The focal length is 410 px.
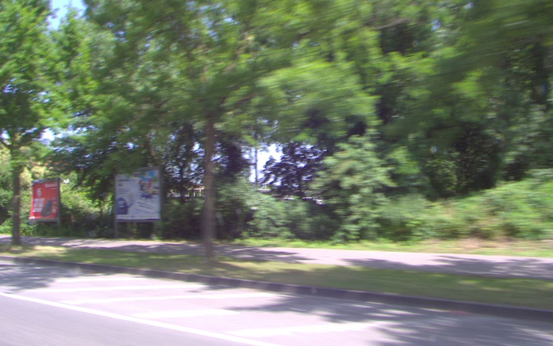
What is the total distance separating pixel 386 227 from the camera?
14.4m

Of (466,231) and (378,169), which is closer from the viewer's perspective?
(466,231)

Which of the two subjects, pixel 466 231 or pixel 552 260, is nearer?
pixel 552 260

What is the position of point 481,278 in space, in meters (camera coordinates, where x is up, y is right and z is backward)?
(-2.13, 4.33, -8.47)

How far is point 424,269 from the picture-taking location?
31.3 ft

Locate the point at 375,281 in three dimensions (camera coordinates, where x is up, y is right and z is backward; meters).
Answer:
(-2.15, 2.05, -8.28)

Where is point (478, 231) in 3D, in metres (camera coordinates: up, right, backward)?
(-1.85, 6.63, -13.30)

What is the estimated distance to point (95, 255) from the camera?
1330 cm

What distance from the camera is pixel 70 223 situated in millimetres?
26642

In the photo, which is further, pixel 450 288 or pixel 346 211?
pixel 346 211

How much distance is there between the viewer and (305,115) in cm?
795

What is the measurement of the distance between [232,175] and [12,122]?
28.2 ft

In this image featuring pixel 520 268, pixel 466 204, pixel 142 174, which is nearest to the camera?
pixel 520 268

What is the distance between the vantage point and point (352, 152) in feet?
50.5

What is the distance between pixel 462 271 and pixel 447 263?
1.23m

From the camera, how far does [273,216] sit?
17.0m

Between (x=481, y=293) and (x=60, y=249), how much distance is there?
1441cm

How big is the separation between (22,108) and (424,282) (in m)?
14.9

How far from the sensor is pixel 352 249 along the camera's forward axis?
13.5m

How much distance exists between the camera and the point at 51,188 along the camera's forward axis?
28.0 metres

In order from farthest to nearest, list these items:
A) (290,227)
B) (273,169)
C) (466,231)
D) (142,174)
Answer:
1. (273,169)
2. (142,174)
3. (290,227)
4. (466,231)

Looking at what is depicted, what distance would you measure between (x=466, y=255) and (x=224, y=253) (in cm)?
743

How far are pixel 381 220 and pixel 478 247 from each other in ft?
11.3
